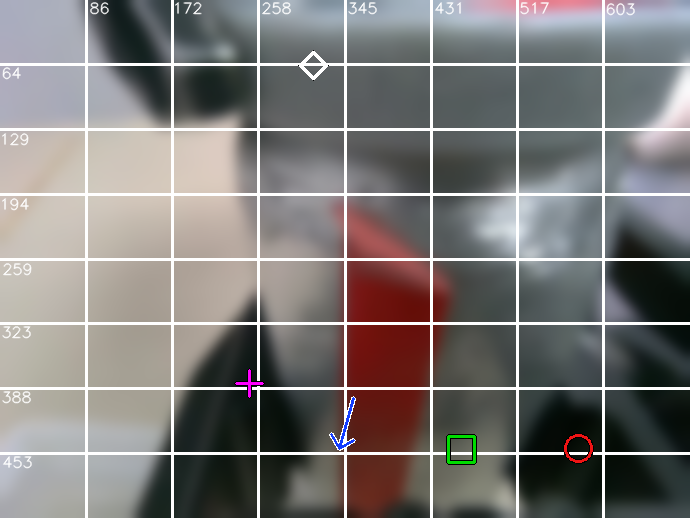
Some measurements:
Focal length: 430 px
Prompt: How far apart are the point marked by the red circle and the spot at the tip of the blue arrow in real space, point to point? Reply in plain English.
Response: Going straight from the point marked by the red circle to the spot at the tip of the blue arrow covers 3.5 centimetres.

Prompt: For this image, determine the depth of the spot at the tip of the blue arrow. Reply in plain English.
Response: From where the picture was taken, the spot at the tip of the blue arrow is about 6.3 centimetres away.

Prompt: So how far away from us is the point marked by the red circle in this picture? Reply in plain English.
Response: The point marked by the red circle has a depth from the camera of 6.2 centimetres.

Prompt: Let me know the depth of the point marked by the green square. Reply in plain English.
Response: From the lens, the point marked by the green square is about 6.2 centimetres away.

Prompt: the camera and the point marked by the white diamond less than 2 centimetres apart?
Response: no

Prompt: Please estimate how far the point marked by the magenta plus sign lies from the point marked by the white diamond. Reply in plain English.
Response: Between the point marked by the magenta plus sign and the point marked by the white diamond, the distance is 4.3 centimetres.

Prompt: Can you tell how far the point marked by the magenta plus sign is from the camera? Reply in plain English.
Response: The distance from the camera to the point marked by the magenta plus sign is 6.2 centimetres.

